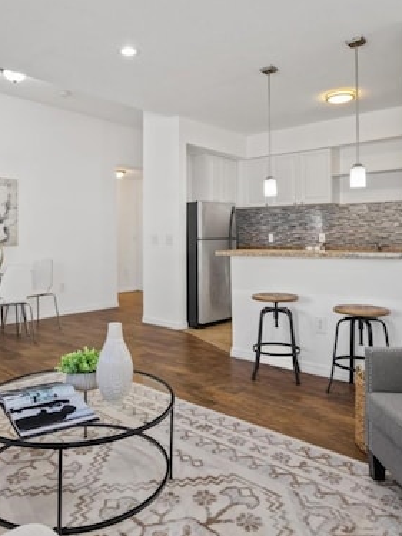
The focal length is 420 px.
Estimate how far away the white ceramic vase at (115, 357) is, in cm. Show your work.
Opposite edges: (115, 321), (115, 402)
Physical span ≈ 36.5 cm
Span in pixels = 402 − 321 = 81 px
Depth = focal length × physical span ÷ span in pixels = 420 × 36.5 ÷ 81 = 189.3 cm
